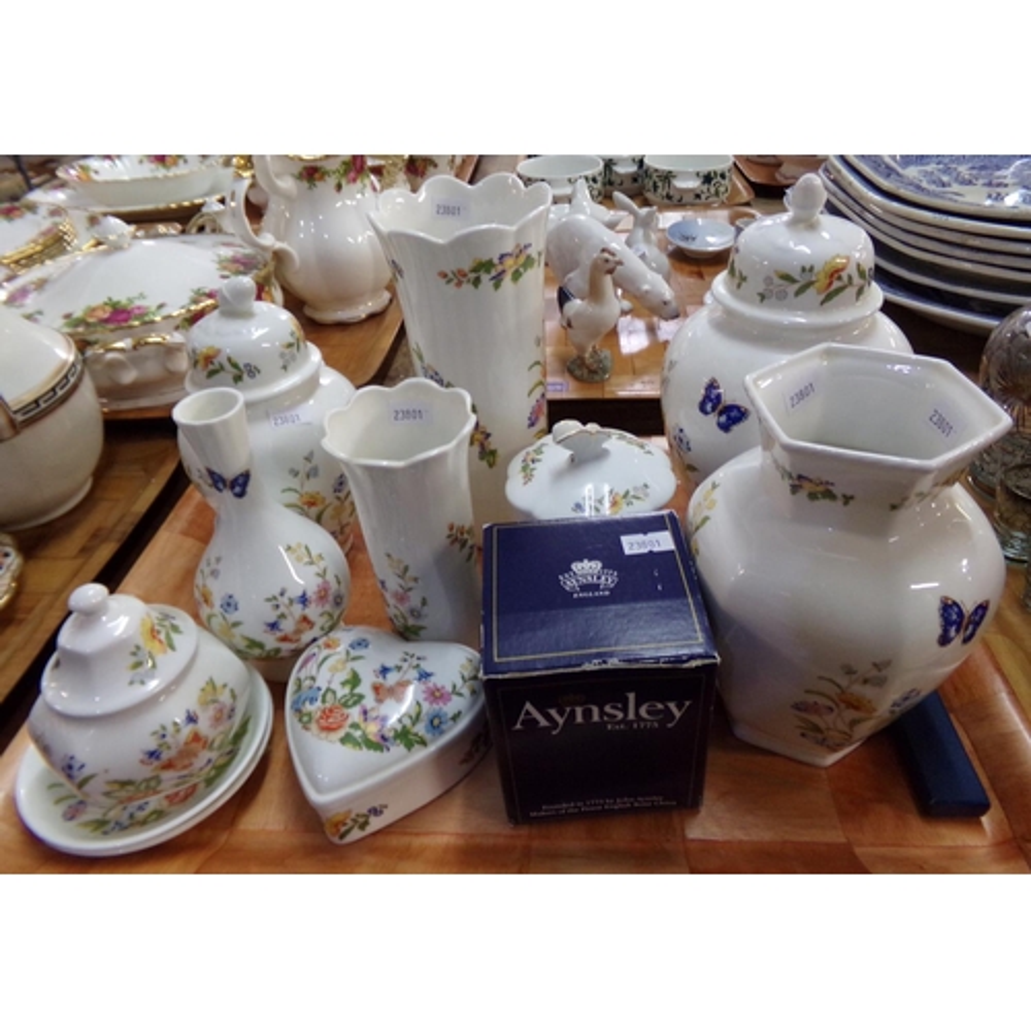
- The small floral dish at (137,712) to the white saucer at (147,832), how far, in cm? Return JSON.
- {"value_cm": 6.9}
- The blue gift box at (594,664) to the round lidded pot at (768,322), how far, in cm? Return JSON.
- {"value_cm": 22.2}
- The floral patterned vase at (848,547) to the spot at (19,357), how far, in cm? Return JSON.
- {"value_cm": 51.4}
